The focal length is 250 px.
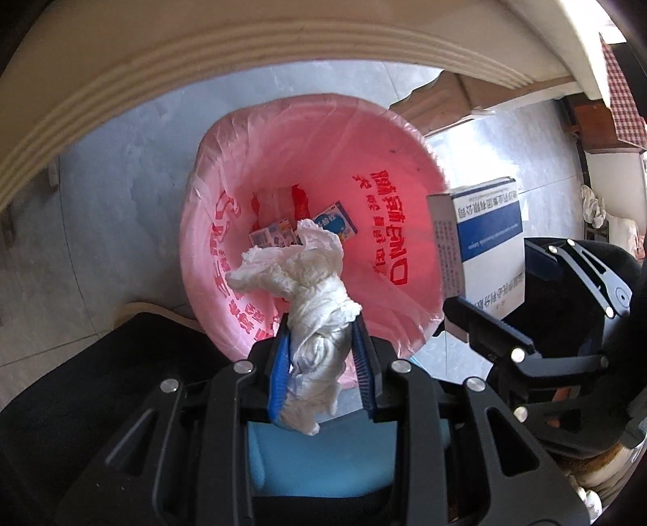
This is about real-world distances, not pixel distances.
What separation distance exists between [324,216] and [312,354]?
315 millimetres

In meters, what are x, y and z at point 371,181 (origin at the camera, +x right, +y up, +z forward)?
(0.060, 0.099, 0.298)

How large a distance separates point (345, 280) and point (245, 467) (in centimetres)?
34.2

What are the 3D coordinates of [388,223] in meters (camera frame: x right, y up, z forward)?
(0.087, 0.049, 0.322)

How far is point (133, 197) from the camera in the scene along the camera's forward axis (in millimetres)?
344

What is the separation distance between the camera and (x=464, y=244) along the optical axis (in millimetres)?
104

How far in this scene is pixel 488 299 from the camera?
0.375 feet

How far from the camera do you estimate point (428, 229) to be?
256 mm

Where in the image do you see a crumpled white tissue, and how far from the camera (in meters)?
(311, 283), 0.113 meters

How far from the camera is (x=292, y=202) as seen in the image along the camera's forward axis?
0.431 metres

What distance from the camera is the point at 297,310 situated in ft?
0.342

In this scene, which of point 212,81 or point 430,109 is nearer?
point 430,109

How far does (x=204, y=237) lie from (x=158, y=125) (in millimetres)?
357

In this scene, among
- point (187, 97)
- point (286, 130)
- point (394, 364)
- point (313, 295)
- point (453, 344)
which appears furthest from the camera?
point (453, 344)

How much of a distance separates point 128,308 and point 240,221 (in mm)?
281

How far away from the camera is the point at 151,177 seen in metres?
0.351

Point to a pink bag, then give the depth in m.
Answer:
[404,169], 0.241 m

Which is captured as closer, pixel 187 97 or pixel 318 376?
pixel 318 376

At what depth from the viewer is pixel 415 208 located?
0.267m
